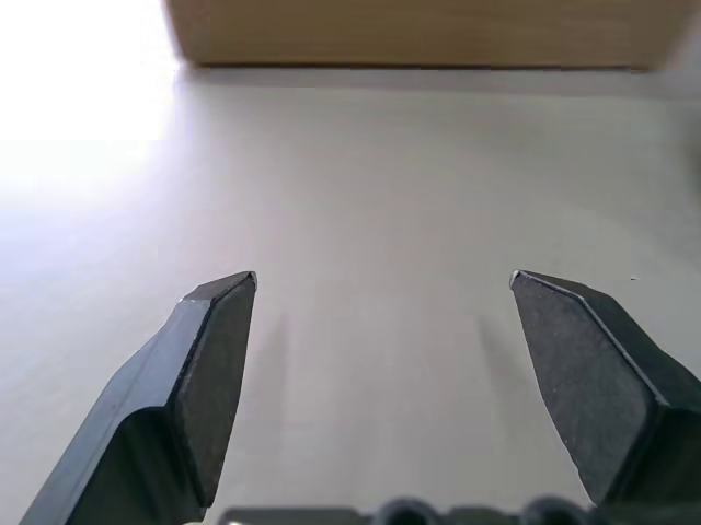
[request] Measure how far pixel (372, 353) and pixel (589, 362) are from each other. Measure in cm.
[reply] 6.8 cm
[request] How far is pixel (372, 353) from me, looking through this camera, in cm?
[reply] 13.1 cm
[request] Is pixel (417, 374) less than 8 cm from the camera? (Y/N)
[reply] N
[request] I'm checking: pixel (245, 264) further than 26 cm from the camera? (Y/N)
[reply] N
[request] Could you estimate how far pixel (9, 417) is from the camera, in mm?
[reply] 113 mm
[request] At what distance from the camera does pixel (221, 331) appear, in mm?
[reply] 77 mm
